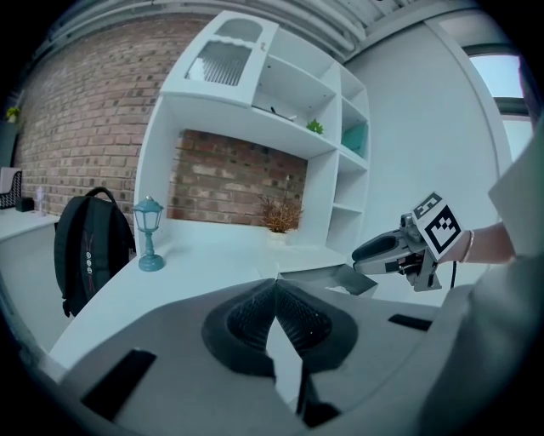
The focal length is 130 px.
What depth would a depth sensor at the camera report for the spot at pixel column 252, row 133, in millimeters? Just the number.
497
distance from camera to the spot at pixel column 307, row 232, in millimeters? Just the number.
666
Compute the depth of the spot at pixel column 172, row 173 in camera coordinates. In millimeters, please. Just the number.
516
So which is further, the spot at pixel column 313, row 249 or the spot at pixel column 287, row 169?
spot at pixel column 287, row 169
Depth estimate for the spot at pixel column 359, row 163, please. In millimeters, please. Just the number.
569
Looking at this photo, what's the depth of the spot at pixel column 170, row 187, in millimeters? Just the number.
524
